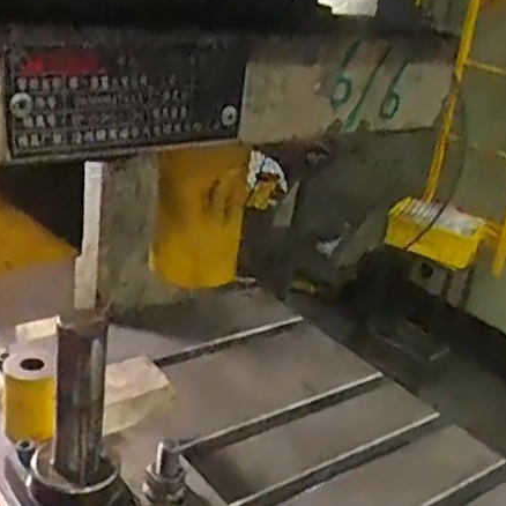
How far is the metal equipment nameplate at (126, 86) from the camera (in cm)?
27.0
